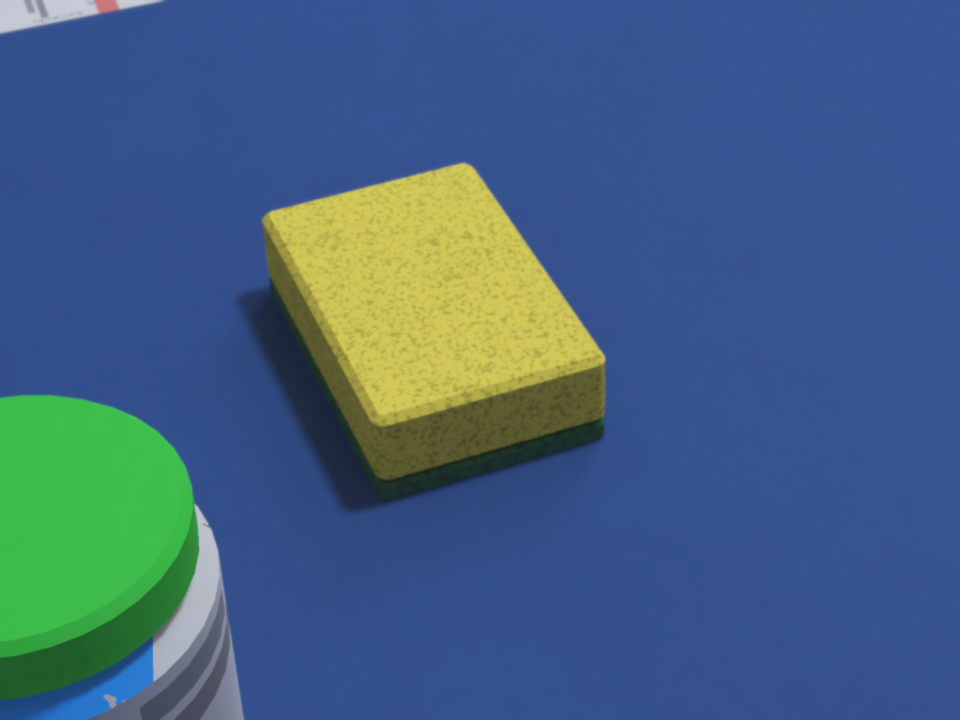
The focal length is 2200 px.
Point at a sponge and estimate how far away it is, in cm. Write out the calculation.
Position in the image: (433, 330)
Edges: (308, 362), (557, 289)
Apparent span = sqrt((557 - 308)^2 + (362 - 289)^2) = 259 px
Physical span ≈ 7.2 cm
Depth = focal length * physical span / apparent span = 2200 * 7.2 / 259 = 61.2 cm
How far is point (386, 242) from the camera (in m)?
0.60
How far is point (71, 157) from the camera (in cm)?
69.1
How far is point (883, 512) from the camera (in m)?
0.56
